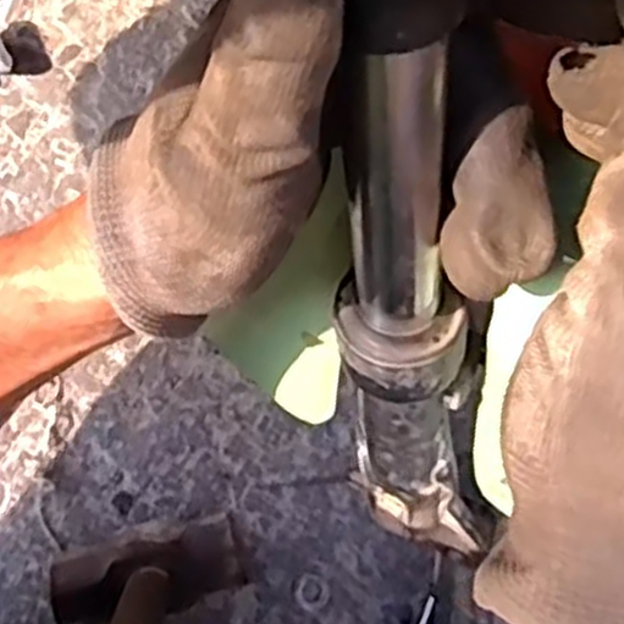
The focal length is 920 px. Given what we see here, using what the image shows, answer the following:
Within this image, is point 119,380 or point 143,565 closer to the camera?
point 143,565

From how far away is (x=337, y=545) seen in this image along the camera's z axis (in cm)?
75.6

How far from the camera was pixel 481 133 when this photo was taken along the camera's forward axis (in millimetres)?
238

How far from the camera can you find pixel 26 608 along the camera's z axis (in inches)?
28.36

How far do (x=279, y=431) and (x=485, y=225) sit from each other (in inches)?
21.04

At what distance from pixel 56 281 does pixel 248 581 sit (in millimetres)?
528

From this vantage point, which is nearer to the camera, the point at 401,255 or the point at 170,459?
the point at 401,255

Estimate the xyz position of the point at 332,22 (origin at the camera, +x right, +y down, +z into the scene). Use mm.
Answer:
(4, -56, 176)

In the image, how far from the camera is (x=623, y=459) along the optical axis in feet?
0.658

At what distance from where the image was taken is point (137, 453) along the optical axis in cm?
74.8

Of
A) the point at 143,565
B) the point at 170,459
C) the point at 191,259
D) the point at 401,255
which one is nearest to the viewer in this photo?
the point at 191,259

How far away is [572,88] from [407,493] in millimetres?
236

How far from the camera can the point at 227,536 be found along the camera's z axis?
69.3cm

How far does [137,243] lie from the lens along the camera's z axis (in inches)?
9.19

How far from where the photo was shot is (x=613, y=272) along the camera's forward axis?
19.8cm

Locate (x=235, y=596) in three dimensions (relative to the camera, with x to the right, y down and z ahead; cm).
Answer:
(-6.2, 21.7, 74.6)

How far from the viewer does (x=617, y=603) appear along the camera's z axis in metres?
0.213

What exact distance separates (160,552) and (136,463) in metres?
0.086

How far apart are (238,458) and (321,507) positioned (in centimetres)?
7.4

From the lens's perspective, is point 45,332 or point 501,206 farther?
point 45,332

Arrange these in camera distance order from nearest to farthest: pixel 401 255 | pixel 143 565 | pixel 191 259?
1. pixel 191 259
2. pixel 401 255
3. pixel 143 565

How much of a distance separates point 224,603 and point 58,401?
202mm

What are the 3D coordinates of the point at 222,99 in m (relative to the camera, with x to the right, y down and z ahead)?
(-0.019, -0.045, 0.192)
